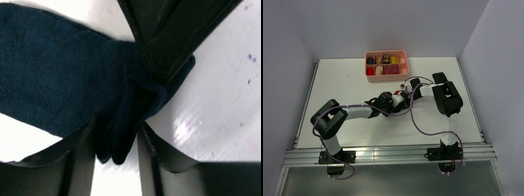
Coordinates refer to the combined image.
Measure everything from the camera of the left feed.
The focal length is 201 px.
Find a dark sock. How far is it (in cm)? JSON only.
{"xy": [40, 77], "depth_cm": 14.8}
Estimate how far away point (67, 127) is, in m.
0.152
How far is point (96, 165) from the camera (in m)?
0.164
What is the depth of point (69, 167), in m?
0.074
